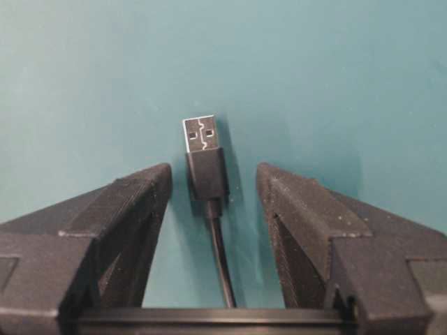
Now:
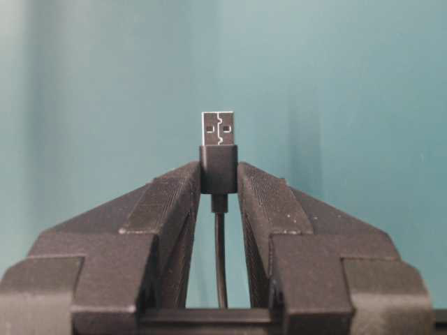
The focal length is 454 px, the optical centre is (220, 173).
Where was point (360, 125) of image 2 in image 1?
out of view
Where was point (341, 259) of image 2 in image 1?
on the gripper
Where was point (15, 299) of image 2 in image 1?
out of view
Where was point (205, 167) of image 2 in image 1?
moved
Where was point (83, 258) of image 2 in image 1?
on the gripper
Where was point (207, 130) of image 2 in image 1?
moved
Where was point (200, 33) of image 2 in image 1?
out of view
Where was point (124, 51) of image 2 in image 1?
out of view
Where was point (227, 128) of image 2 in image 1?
moved
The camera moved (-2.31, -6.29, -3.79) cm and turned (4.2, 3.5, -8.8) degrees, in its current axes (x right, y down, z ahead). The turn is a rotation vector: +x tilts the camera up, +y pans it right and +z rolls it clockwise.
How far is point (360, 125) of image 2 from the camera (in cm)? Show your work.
Same point in image 1: out of view, so can't triangulate
Depth ≈ 21.7 cm
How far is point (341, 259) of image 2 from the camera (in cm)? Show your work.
Same point in image 1: it moves with the camera, so can't triangulate
Depth ≈ 8.1 cm
